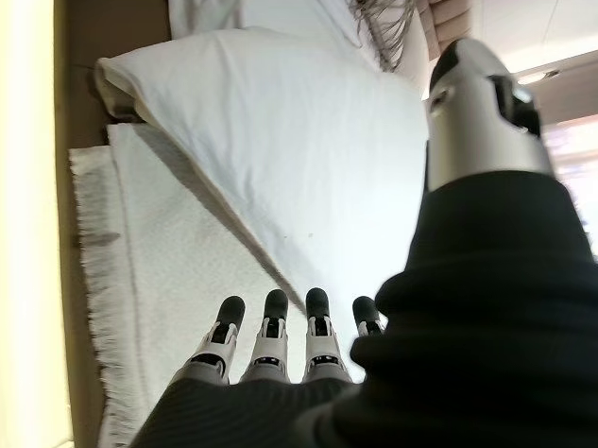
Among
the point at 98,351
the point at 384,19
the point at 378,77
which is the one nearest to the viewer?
the point at 98,351

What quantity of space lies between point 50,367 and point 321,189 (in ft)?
1.502

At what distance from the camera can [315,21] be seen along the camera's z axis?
0.660 metres

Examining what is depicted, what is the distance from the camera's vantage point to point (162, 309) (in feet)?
1.210

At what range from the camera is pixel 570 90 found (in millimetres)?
2199

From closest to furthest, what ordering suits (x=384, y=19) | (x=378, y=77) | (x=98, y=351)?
(x=98, y=351) < (x=378, y=77) < (x=384, y=19)

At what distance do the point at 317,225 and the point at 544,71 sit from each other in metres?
2.759

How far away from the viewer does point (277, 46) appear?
0.439 meters

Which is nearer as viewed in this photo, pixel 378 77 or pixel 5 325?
pixel 5 325

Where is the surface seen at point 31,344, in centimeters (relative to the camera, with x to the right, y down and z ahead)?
(-39.1, 17.7, 41.8)

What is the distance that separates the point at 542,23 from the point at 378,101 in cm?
194.2

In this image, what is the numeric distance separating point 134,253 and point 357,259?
329mm

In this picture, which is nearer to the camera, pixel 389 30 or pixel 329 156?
pixel 329 156

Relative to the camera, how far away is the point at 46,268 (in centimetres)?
41.3

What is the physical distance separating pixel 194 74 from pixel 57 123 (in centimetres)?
21.8

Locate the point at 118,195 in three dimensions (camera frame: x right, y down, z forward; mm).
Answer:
(-235, -37, 380)

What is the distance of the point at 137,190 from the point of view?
0.384m

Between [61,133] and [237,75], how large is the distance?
0.849 ft

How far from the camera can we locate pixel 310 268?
40.7 centimetres

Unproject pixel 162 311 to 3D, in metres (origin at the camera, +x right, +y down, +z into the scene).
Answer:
(-0.173, 0.112, 0.368)

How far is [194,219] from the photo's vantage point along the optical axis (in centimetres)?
39.6

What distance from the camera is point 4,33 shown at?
46.8 centimetres

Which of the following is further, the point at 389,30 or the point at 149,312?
the point at 389,30
